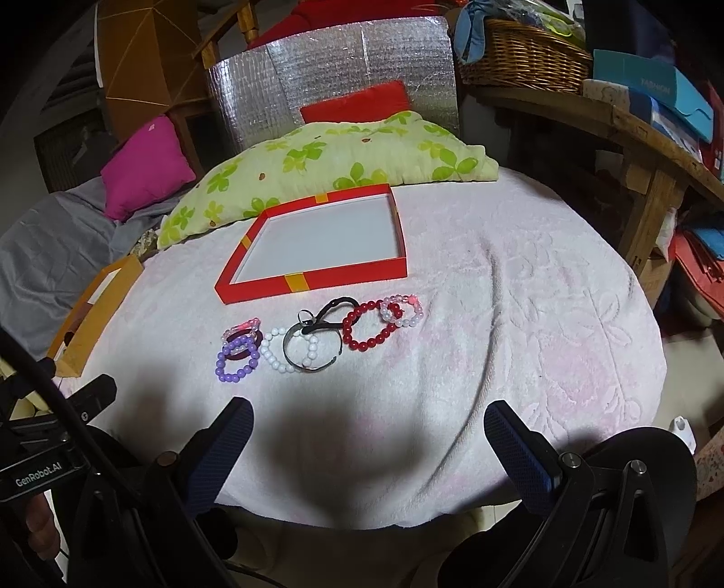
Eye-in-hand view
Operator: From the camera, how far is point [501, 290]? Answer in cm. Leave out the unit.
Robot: 30.0
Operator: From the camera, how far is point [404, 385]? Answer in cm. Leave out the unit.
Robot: 24.7
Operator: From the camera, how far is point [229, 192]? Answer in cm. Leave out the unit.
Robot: 56.1
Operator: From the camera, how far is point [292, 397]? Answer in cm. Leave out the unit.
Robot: 25.6
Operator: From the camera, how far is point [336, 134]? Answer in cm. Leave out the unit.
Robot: 62.7
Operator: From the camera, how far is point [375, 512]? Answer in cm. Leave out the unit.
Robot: 21.0
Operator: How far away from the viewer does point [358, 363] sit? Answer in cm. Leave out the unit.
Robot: 26.7
